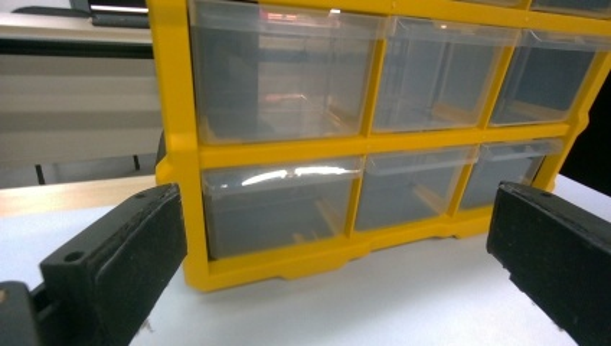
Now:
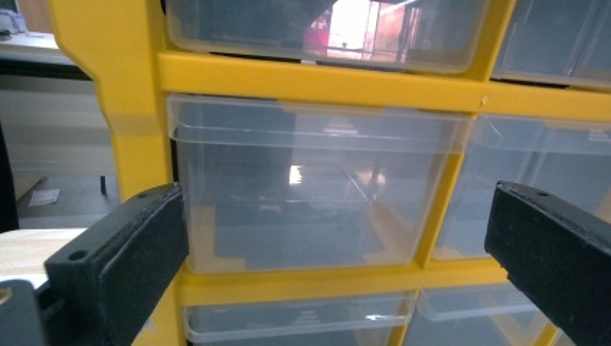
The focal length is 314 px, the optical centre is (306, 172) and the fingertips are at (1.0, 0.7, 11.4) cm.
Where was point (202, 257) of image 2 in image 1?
[211, 136]
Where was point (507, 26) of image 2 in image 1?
out of view
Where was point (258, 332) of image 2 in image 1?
[256, 186]
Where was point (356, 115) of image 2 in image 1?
[312, 13]
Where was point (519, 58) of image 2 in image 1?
out of view
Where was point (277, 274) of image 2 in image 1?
[265, 144]
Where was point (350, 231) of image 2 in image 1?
[312, 120]
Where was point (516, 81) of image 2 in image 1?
out of view
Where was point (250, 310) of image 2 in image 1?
[248, 171]
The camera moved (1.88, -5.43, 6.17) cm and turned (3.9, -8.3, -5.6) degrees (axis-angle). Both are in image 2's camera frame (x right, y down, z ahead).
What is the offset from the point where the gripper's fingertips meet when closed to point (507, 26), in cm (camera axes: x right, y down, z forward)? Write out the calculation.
Match in image 1: out of view, so can't triangulate
Estimated depth: about 12.0 cm
Right of the camera: about 7.8 cm
Down from the camera: about -5.7 cm
From the fingertips = (right, down, depth) - fingertips = (7.8, -5.7, 12.0) - (1.0, 0.7, 11.4) = (6.8, -6.4, 0.6) cm
Would the fingertips close on that exact spot? no
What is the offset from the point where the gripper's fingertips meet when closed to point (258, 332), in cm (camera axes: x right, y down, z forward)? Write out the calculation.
Match in image 1: (256, 186)
Lens distortion: small
Without the rotation = (256, 186) rotated by (-3.9, 8.3, 5.6) degrees = (300, 204)
Disparity in y = 204 - 332 = -128 px
Pixels from centre = 204 - 172 = 32 px
Depth = (focal length * move down - pixels from centre * move ahead) / disparity = (314 * (-5.43) - 32 * 6.17) / (-128) = (-1705.02 - 197.44) / (-128) = -1902.46 / (-128) = 14.9 cm
Right of the camera = (x - centre x) * depth / focal length = (258 - 306) * 14.9 / 314 = -2.3 cm
Down from the camera = (y - centre y) * depth / focal length = (332 - 172) * 14.9 / 314 = 7.6 cm
From the fingertips = (right, down, depth) - fingertips = (-2.3, 7.6, 14.9) - (1.0, 0.7, 11.4) = (-3.3, 6.9, 3.5) cm
Would the fingertips close on that exact spot? no
